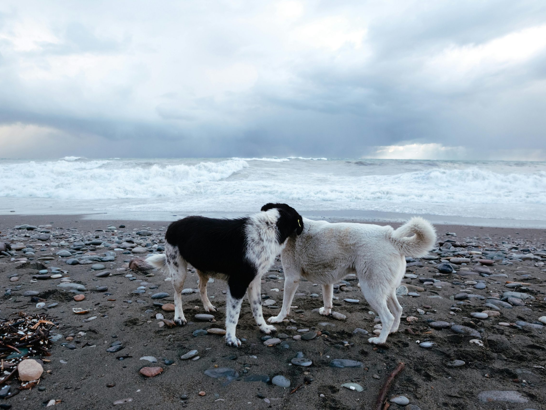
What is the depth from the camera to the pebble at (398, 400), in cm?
282.5
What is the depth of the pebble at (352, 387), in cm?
301.8
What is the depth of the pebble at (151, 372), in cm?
311.9
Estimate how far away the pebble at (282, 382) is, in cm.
306.2
